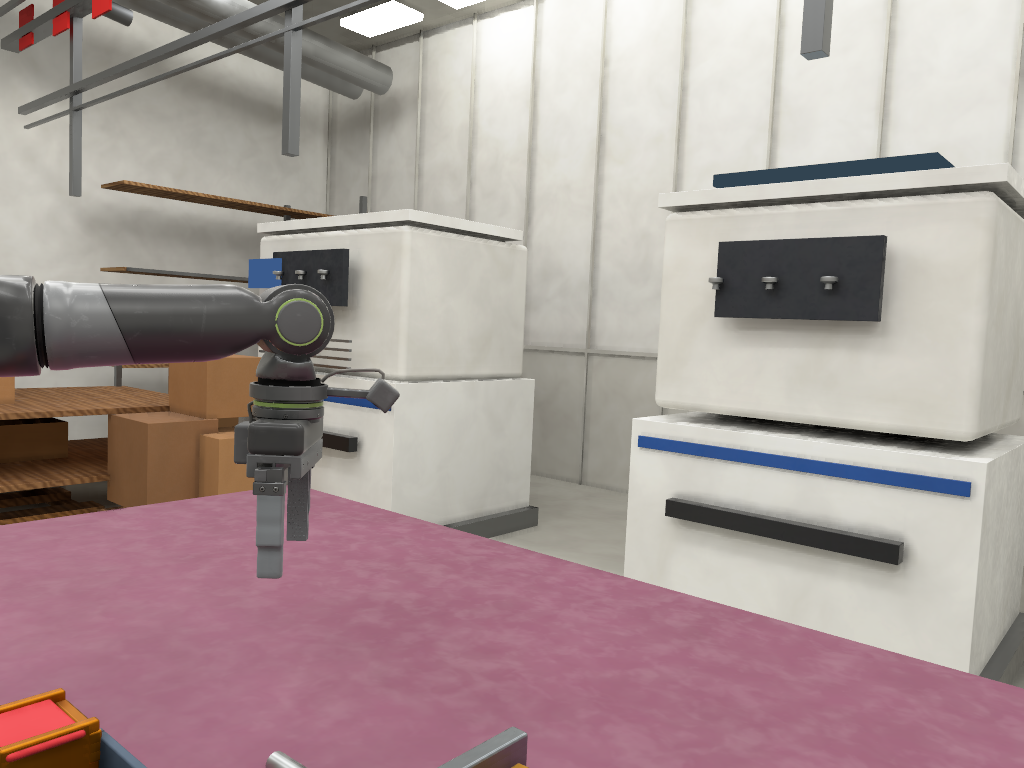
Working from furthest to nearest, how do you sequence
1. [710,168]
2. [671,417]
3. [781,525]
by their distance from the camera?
[710,168], [671,417], [781,525]

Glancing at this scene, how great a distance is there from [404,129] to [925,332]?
244.54 inches

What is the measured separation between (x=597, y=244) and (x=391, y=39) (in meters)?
3.389

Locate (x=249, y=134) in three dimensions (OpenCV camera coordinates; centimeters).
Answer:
(-267.1, -253.8, 796.6)

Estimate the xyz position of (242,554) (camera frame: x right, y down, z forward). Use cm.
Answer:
(-47.3, 29.9, 137.5)

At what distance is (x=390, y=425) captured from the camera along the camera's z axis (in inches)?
164.85

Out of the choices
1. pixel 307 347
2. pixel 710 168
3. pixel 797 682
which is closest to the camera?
pixel 307 347

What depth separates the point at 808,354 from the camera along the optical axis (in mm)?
2993

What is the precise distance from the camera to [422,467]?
14.279 ft

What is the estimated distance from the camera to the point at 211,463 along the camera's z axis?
4.300 meters

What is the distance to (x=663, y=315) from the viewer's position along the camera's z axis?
3.397m

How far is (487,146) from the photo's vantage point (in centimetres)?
715.8

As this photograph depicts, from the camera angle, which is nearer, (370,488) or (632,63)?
(370,488)

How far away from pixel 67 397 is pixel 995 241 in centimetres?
497.8

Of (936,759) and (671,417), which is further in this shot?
(671,417)

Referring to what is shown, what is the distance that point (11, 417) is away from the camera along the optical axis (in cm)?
406.9

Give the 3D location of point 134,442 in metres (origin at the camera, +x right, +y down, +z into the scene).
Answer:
(-2.054, 0.318, 4.260)

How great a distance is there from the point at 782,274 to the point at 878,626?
1319 mm

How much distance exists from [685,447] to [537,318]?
3.704m

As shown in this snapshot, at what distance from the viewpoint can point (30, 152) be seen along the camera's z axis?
6.493m

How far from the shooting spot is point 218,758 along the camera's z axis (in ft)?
2.420

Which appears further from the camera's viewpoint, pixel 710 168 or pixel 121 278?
pixel 121 278

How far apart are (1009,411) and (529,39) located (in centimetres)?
515.9
